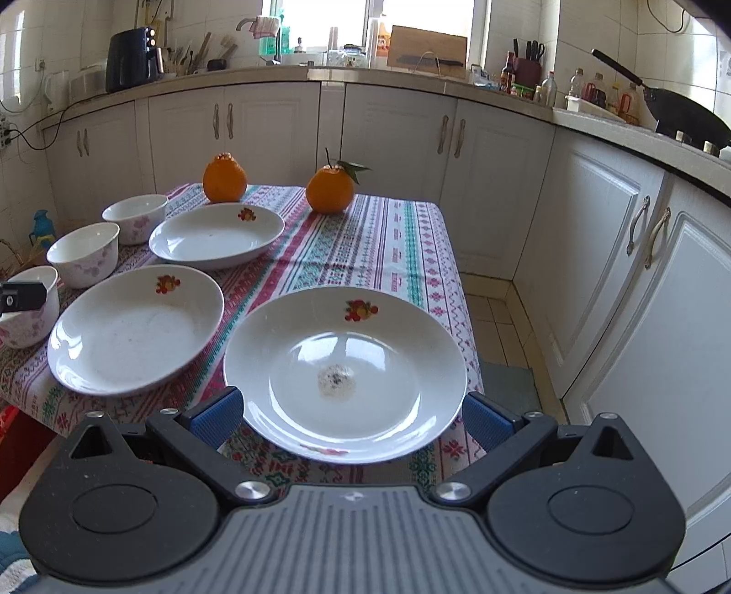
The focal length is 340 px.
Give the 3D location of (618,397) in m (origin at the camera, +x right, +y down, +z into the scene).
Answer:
(0.595, 0.188, 0.578)

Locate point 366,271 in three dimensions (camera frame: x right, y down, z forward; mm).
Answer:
(16, -52, 418)

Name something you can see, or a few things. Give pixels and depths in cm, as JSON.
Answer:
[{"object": "tablecloth", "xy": [389, 255], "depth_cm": 45.6}, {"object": "spotted plate", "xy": [345, 366], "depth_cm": 28.0}]

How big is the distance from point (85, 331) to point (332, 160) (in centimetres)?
106.8

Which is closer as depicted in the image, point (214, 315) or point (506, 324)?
point (214, 315)

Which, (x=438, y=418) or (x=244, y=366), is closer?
(x=438, y=418)

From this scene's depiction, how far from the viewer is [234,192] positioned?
549mm

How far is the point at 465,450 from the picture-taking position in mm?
227

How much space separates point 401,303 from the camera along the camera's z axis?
314 mm

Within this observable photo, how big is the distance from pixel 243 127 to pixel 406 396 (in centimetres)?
121.6

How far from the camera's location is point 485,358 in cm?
110.4

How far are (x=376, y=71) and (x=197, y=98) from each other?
68.8cm

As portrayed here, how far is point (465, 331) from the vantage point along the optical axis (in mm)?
340

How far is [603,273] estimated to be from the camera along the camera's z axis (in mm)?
681

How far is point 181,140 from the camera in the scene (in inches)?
44.52

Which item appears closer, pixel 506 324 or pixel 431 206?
pixel 431 206

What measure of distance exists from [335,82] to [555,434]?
47.80 inches

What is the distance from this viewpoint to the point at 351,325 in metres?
0.32
